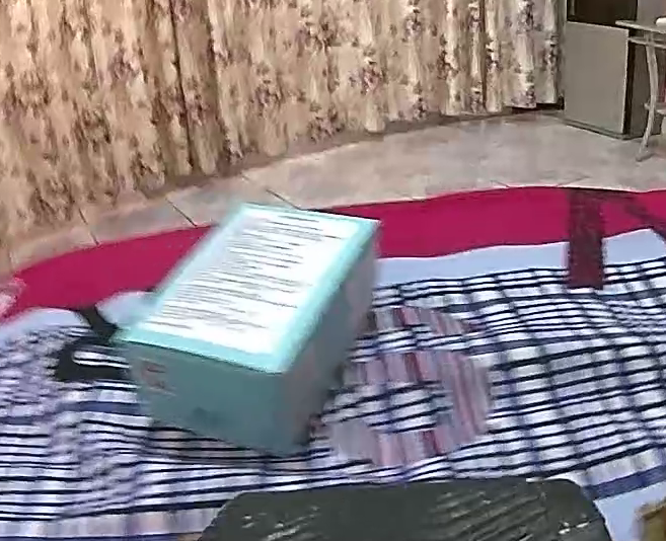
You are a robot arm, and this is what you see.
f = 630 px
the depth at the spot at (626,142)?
2.43 metres.
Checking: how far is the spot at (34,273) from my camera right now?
0.40 metres.
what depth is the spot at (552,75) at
2.81 metres.
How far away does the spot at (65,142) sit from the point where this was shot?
2.03 metres.
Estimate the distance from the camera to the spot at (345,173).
2.25 metres.
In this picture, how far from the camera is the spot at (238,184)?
2.29 metres.
